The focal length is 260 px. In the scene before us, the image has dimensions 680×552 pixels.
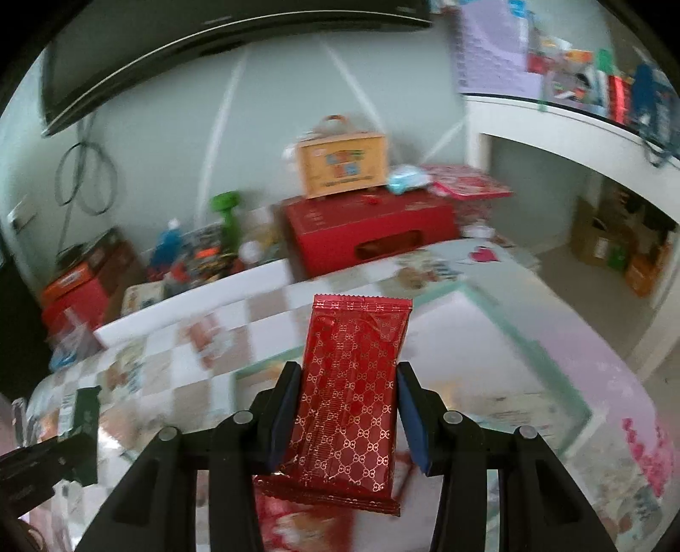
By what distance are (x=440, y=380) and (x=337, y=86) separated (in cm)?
65.5

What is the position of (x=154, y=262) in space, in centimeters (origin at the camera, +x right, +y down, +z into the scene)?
(-46.4, -9.2, 51.1)

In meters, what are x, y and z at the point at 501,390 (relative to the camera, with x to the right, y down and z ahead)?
(0.156, 0.090, 0.215)

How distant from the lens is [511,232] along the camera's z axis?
0.952 metres

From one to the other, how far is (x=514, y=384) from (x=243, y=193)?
0.660 metres

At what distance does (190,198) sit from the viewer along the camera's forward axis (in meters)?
0.538

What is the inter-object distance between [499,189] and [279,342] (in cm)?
59.1

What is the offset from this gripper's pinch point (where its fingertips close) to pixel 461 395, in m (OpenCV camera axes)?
(0.112, 0.056, 0.094)

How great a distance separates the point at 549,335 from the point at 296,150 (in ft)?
1.820

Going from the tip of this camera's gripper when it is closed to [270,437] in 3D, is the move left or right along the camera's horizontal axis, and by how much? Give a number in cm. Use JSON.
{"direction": "left", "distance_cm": 2.3}

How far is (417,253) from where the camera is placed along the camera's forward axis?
41.5cm

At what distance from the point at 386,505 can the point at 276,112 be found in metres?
0.681

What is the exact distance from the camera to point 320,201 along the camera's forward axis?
1.853 ft

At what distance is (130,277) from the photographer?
49.4cm

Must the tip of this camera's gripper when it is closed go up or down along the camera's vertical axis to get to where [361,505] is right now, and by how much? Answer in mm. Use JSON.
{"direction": "down", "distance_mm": 40}

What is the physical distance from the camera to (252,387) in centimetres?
26.4

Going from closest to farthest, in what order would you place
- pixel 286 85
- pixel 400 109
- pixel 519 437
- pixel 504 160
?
pixel 519 437, pixel 286 85, pixel 400 109, pixel 504 160

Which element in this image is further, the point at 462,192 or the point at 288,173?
the point at 288,173

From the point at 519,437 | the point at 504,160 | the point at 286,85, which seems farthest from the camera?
the point at 504,160

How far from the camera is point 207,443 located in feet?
0.219

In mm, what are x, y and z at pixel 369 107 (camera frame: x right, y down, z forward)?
(64, -491, 534)

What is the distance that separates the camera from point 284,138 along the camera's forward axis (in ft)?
1.735

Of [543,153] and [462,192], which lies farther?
[543,153]

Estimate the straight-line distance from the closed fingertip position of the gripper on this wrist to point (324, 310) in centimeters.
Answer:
3.3

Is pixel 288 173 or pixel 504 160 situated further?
pixel 504 160

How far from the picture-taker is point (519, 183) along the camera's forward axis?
0.808m

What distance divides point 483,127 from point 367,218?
462 mm
